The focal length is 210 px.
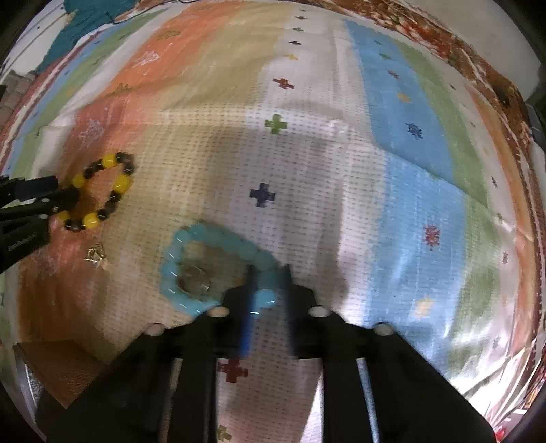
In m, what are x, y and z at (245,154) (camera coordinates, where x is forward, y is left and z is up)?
(0.139, 0.018, 0.047)

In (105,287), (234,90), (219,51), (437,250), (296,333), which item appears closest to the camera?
(296,333)

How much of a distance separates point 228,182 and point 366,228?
0.10m

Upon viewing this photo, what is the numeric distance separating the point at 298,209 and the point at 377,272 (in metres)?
0.07

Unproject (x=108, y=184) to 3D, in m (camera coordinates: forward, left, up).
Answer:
(0.129, 0.131, 0.031)

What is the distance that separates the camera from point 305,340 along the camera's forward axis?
0.07 m

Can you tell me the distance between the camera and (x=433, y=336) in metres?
0.12

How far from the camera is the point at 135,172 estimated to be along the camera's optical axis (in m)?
0.13

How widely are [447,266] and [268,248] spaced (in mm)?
157

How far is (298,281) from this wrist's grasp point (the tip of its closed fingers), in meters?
0.02

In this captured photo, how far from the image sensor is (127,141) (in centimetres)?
14.0

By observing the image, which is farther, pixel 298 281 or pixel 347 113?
pixel 347 113

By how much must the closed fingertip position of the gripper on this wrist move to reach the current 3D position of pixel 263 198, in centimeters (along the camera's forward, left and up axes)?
(0.3, 0.7, 5.2)

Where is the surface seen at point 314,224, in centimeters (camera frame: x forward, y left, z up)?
(12.9, -2.7, -0.1)

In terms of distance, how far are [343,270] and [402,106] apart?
19.8cm

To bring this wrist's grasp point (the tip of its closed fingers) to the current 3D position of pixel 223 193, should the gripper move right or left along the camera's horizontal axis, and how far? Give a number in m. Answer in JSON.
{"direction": "left", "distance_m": 0.033}

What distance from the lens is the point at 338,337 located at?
0.06 meters

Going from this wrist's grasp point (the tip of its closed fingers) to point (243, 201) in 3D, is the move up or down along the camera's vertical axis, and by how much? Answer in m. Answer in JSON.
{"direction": "up", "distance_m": 0.050}

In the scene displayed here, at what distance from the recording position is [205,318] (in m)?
0.07

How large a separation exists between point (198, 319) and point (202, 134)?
0.13 meters

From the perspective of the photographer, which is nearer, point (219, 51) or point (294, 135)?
point (294, 135)

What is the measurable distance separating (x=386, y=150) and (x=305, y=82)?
0.10m

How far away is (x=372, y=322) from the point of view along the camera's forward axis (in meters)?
0.12

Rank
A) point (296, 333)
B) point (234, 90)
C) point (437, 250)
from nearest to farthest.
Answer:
point (296, 333), point (437, 250), point (234, 90)

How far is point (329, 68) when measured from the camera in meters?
0.18

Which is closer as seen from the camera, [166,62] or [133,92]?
[133,92]

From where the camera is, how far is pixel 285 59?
176mm
